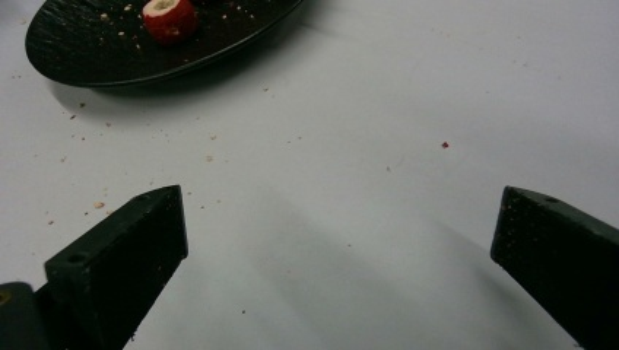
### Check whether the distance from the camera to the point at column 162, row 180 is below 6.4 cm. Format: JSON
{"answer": false}

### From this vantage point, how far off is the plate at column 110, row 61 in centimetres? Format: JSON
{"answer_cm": 19}

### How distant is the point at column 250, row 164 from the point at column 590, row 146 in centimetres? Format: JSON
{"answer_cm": 14}

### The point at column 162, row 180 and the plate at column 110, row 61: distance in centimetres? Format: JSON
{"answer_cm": 10}

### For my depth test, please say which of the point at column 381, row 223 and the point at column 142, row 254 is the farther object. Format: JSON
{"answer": "point at column 381, row 223"}

